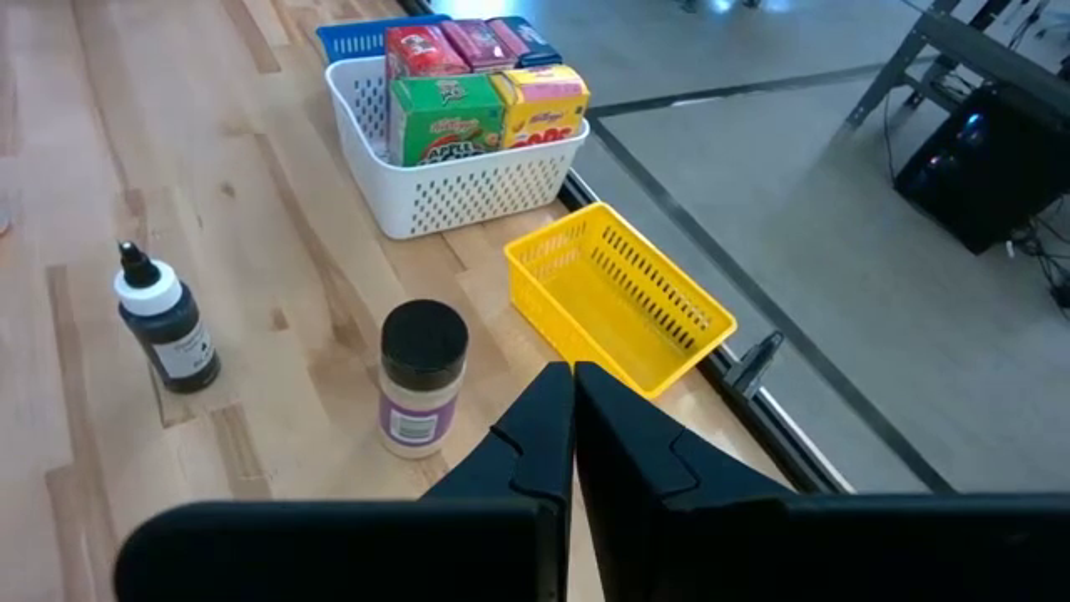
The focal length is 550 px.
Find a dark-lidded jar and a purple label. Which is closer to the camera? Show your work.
Dark-lidded jar: pixel (425, 331), depth: about 28.1 cm
Purple label: pixel (413, 427), depth: about 31.8 cm
Comparison: 28.1 < 31.8
Answer: dark-lidded jar
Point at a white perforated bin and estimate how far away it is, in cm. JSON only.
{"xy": [437, 198], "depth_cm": 42.5}
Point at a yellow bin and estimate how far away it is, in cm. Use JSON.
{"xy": [626, 316], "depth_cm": 45.5}
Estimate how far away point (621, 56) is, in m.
2.578
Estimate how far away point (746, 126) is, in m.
2.412
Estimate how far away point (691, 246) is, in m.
1.832
